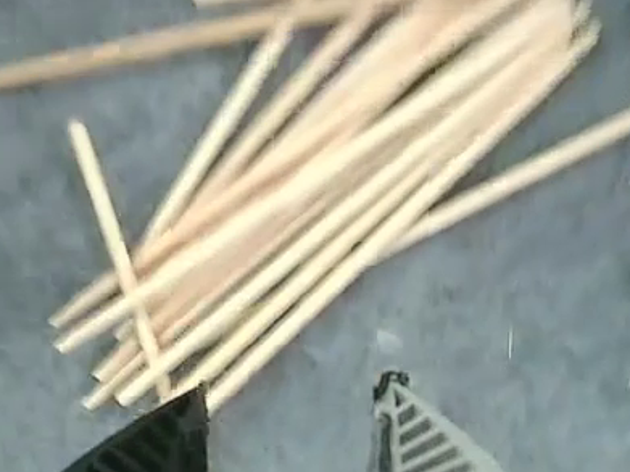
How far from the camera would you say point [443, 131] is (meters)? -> Maybe 0.235 meters.
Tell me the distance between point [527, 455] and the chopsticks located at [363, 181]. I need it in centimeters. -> Close to 11.2 centimeters.
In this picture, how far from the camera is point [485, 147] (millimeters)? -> 236 millimeters or so.
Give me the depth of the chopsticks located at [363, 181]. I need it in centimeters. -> I'd estimate 23.6 centimeters.
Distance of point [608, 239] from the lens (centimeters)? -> 24.4 centimeters, roughly.
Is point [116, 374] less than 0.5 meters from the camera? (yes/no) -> Yes
